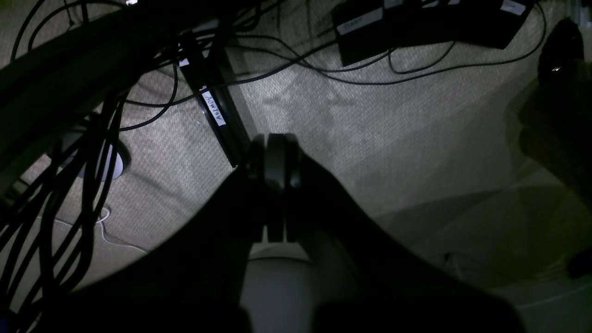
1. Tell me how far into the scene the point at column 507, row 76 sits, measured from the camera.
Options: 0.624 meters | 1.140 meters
0.624 meters
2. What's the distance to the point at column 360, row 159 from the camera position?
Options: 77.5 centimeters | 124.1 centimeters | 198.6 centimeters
77.5 centimeters
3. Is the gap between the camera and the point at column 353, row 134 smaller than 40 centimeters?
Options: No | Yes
No
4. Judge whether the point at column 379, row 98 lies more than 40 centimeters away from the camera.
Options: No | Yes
Yes
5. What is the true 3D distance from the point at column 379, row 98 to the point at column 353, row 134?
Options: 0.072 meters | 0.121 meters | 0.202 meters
0.121 meters
